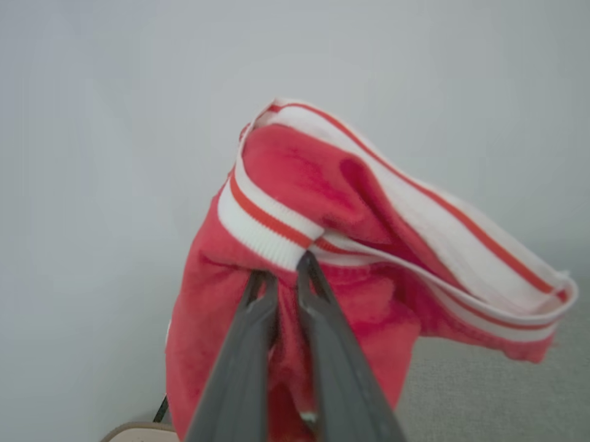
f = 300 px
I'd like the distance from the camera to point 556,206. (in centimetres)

44.0cm

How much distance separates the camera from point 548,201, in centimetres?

43.9cm

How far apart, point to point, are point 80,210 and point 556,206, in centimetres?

70.6cm

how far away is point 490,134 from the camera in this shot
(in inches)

15.6in

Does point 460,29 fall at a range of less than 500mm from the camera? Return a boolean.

true

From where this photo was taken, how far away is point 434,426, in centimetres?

29.1cm

